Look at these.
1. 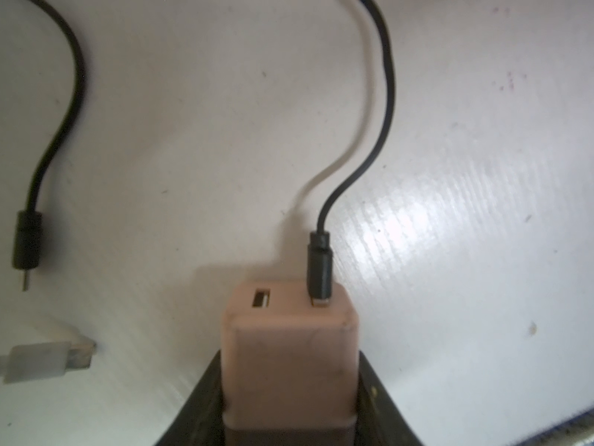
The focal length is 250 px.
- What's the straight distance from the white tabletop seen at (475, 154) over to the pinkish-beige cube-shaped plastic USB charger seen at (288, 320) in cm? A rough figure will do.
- Just about 8 cm.
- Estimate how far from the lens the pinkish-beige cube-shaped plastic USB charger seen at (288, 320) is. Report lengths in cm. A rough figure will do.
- Its depth is about 7 cm.
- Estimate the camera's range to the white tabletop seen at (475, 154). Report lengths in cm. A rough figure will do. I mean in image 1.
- It's 8 cm away.
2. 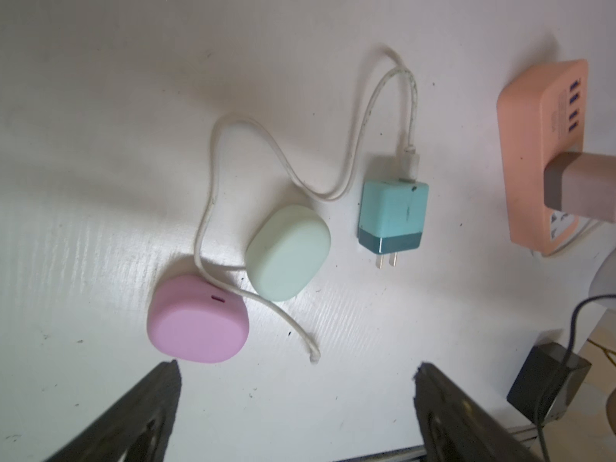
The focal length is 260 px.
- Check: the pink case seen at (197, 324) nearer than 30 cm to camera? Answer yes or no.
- yes
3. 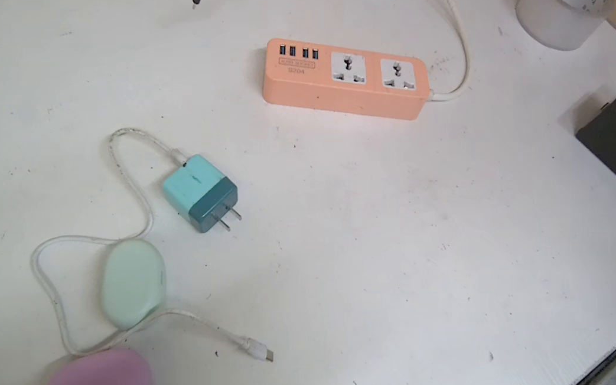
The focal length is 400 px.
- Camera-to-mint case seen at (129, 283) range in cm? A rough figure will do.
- Maybe 26 cm.
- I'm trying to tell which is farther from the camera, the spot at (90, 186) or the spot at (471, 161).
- The spot at (471, 161) is more distant.
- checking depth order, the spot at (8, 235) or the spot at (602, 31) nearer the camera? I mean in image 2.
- The nearer one is the spot at (8, 235).
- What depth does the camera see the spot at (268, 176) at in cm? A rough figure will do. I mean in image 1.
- About 8 cm from the camera.
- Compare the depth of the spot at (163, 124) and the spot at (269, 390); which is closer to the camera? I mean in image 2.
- the spot at (163, 124)
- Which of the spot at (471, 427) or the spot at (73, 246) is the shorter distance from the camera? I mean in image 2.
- The closer one is the spot at (471, 427).
